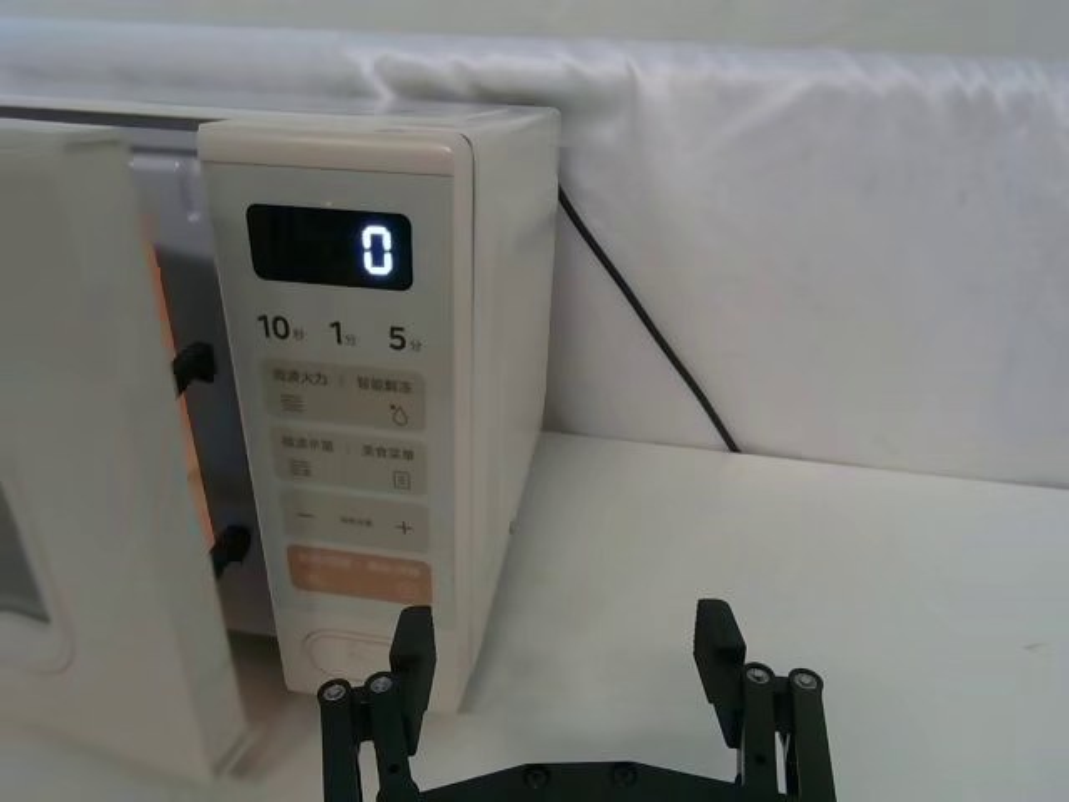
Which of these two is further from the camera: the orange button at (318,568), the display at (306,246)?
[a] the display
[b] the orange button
[b] the orange button
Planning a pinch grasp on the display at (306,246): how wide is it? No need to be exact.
2 cm.
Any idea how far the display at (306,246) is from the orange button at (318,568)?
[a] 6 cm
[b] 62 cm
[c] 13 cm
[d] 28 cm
[c] 13 cm
